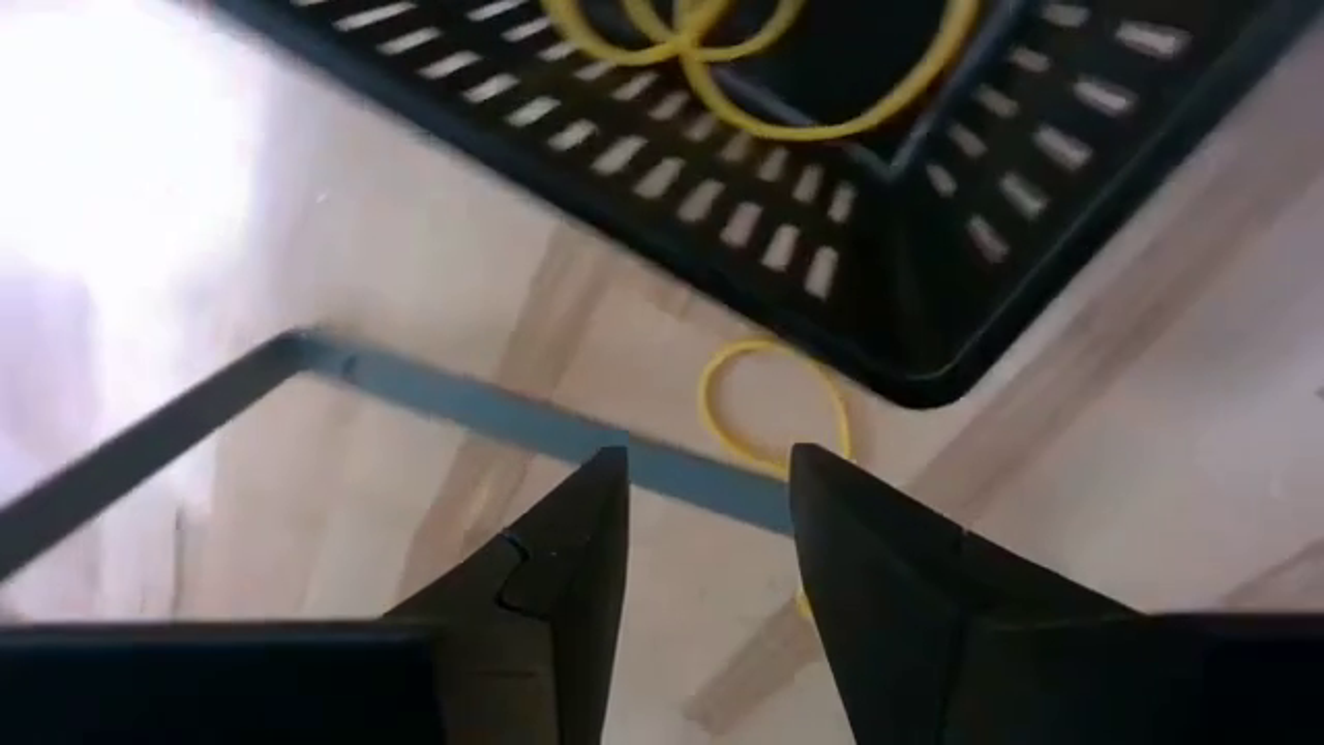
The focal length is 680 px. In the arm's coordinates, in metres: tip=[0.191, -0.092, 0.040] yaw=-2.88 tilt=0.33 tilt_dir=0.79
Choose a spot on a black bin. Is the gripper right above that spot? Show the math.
Black bin: at (894, 241)
Spot straight below the gripper: (770, 341)
Error right in the picture ~ 0.021 m
Error up in the picture ~ 0.034 m
Picture right, in the arm's axes = (cos(yaw), sin(yaw)) = (cos(-2.88), sin(-2.88)) = (-0.966, -0.259)
Picture up, in the arm's axes = (-sin(yaw), cos(yaw)) = (0.259, -0.966)
Move = error right * picture right + error up * picture up = 0.021 * (-0.966, -0.259) + 0.034 * (0.259, -0.966) = (-0.011, -0.038) m
New position = tip + move = (0.191, -0.092) + (-0.011, -0.038) = (0.180, -0.130) m
Distance to move = sqrt((-0.011)**2 + (-0.038)**2) = 0.040 m
Lined up (within 0.02 m)? 0.040 >= 0.02, so no
